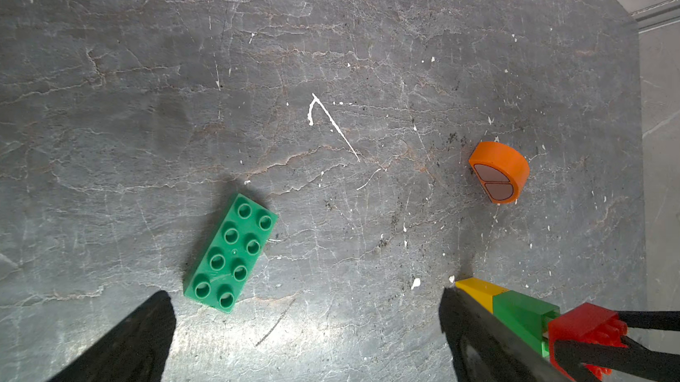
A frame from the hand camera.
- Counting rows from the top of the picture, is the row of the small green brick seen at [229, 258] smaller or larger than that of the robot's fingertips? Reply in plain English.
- The row number is smaller for the small green brick seen at [229, 258].
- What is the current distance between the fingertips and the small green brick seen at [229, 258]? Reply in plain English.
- 0.094m.
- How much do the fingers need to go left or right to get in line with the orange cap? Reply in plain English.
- About 0.201m right, I think.
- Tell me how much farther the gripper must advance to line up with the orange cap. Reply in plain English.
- 0.190m.
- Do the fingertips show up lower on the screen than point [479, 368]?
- No.
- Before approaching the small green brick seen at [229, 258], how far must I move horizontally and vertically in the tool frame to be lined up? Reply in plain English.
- The gripper should go 0.050m left and 0.045m down.
